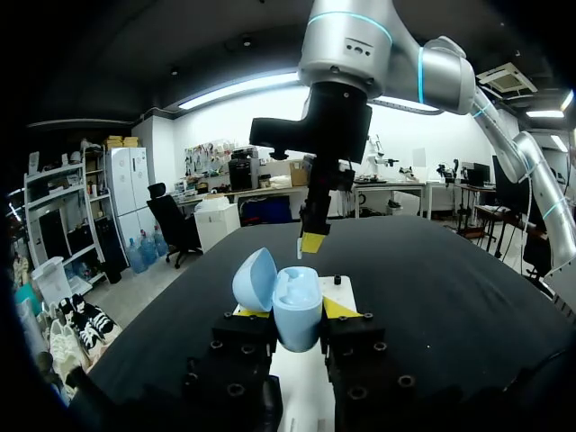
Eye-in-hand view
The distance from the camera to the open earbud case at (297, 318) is 8.3 cm.
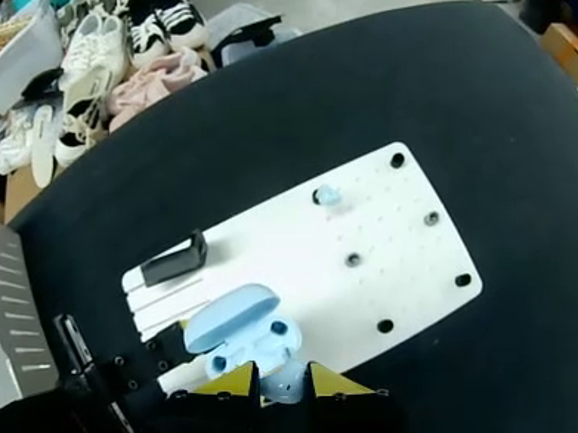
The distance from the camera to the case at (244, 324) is 13.7 cm.
